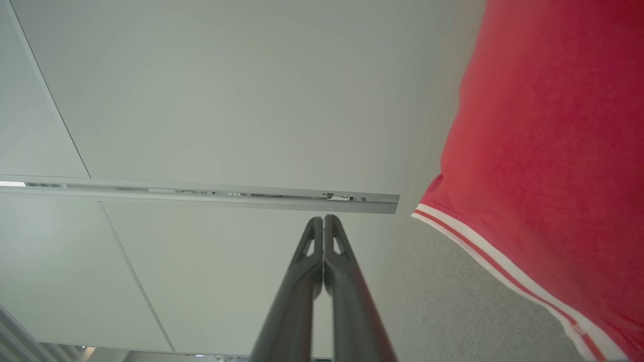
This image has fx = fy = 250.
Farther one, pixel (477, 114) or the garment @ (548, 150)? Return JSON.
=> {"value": "pixel (477, 114)"}
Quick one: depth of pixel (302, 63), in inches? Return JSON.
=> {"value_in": 24.0}
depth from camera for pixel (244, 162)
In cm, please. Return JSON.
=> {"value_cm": 75.3}
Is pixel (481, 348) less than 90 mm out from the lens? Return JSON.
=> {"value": false}
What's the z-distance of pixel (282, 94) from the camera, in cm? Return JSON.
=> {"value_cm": 64.9}
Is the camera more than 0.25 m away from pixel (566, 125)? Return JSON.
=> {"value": false}
